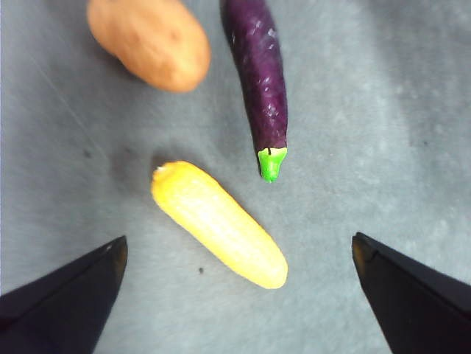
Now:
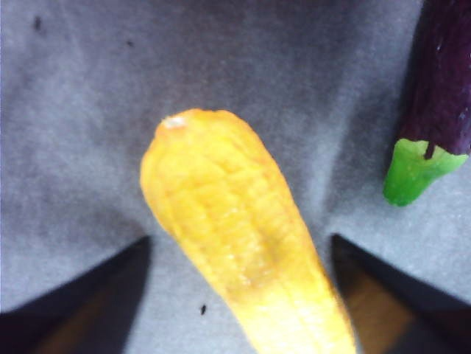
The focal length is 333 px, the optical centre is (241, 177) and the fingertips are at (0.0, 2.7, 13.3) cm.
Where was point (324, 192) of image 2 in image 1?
[238, 188]
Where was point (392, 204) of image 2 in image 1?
[271, 184]
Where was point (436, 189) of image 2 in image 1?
[289, 170]
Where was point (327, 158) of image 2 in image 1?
[232, 171]
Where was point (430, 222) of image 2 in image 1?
[295, 187]
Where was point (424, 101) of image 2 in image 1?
[259, 133]
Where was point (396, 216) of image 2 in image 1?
[277, 189]
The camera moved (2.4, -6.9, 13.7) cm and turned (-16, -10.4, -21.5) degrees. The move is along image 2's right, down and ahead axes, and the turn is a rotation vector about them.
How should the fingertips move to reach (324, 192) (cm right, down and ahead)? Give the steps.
In image 1: (238, 188)
Lens distortion: small
Without the rotation = (238, 188) rotated by (16, 10.4, 21.5) degrees = (313, 104)
Disparity in y = 104 - 192 = -88 px
Pixels from centre = 104 - 177 = -73 px
Depth = (focal length * move down - pixels from centre * move ahead) / disparity = (333 * (-6.9) - (-73) * 13.7) / (-88) = (-2297.7 - (-1000.1)) / (-88) = -1297.6 / (-88) = 14.7 cm
Right of the camera = (x - centre x) * depth / focal length = (324 - 241) * 14.7 / 333 = 3.7 cm
Down from the camera = (y - centre y) * depth / focal length = (192 - 177) * 14.7 / 333 = 0.7 cm
From the fingertips = (right, down, depth) - fingertips = (3.7, 0.7, 14.7) - (0.0, 2.7, 13.3) = (3.7, -2.0, 1.4) cm
Is that point where the fingertips would close? no
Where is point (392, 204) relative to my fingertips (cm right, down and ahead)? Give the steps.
In image 1: (271, 184)
Lens distortion: small
Without the rotation = (271, 184) rotated by (16, 10.4, 21.5) degrees = (347, 113)
Disparity in y = 113 - 204 = -91 px
Pixels from centre = 113 - 177 = -64 px
Depth = (focal length * move down - pixels from centre * move ahead) / disparity = (333 * (-6.9) - (-64) * 13.7) / (-91) = (-2297.7 - (-876.8)) / (-91) = -1420.9 / (-91) = 15.6 cm
Right of the camera = (x - centre x) * depth / focal length = (392 - 241) * 15.6 / 333 = 7.1 cm
Down from the camera = (y - centre y) * depth / focal length = (204 - 177) * 15.6 / 333 = 1.3 cm
From the fingertips = (right, down, depth) - fingertips = (7.1, 1.3, 15.6) - (0.0, 2.7, 13.3) = (7.1, -1.4, 2.3) cm
Is that point where the fingertips would close? no
